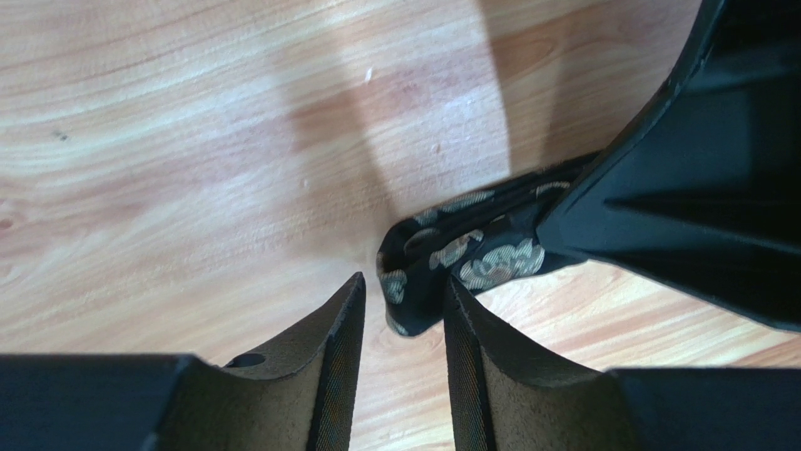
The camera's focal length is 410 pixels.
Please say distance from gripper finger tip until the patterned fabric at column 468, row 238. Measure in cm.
2.8 cm
